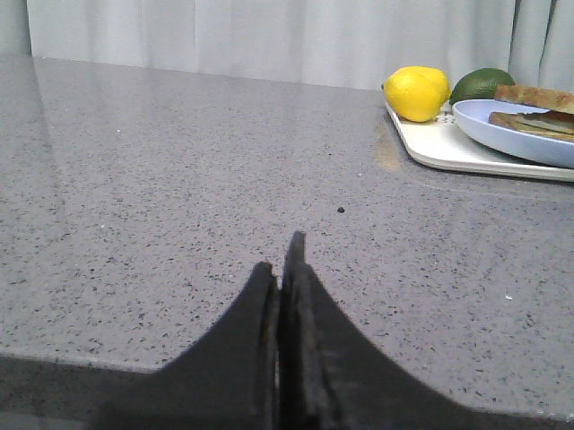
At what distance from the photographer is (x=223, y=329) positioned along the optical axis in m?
0.083

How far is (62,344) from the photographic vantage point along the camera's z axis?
0.652 feet

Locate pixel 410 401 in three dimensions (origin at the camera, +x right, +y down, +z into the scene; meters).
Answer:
(0.017, 0.029, 0.062)

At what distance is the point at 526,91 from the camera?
0.443 metres

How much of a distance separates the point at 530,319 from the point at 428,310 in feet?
0.179

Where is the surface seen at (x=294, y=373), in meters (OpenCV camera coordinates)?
(0.001, 0.036, 0.089)

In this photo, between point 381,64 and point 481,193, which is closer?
point 481,193

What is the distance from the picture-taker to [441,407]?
62 millimetres

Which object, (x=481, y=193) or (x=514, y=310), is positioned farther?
(x=481, y=193)

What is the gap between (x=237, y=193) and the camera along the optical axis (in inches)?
13.88

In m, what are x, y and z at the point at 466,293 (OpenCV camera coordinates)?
(0.103, 0.056, 0.254)

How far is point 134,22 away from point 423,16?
18.73 inches

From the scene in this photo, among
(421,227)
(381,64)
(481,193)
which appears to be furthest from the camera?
(381,64)

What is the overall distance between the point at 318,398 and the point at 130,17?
0.794 meters

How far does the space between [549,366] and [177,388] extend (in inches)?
8.18

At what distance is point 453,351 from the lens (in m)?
0.212

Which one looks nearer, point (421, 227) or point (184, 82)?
point (421, 227)

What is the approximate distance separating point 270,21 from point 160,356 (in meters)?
0.640

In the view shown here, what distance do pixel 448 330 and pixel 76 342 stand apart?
17.9cm

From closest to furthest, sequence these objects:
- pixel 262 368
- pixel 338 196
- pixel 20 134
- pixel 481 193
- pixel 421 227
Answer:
pixel 262 368, pixel 421 227, pixel 338 196, pixel 481 193, pixel 20 134

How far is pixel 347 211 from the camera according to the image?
0.336 meters

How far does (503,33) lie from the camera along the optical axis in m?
0.698

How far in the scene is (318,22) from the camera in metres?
0.727
